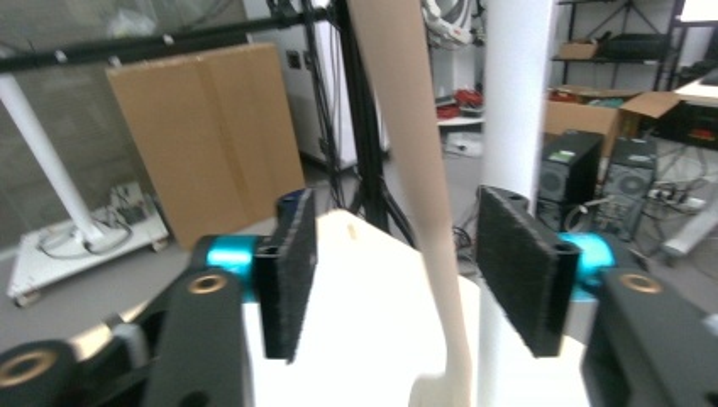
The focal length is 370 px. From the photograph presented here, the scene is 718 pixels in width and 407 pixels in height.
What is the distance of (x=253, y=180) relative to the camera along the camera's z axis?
190.6 centimetres

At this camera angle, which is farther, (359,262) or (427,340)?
(359,262)

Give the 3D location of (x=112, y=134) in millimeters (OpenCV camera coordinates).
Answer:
(-1300, -369, 1934)

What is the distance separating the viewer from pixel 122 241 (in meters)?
1.79

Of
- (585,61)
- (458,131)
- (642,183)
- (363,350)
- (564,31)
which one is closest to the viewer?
(363,350)

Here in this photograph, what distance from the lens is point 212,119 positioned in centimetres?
170.2

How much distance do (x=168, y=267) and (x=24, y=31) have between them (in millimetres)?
1294

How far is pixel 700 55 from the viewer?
2.28 m

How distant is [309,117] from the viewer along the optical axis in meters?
2.23

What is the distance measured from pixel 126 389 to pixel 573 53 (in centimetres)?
373.6

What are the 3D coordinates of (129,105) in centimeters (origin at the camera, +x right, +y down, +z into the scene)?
(-94.3, -40.7, 150.7)

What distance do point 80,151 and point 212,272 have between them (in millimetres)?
2301

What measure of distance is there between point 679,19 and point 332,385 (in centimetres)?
292.3

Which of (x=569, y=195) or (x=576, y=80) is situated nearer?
(x=569, y=195)

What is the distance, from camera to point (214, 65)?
1.62 meters

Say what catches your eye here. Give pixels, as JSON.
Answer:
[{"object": "thin pole", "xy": [517, 94]}]

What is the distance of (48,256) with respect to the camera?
175.6cm

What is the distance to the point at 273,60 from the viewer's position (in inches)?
69.21
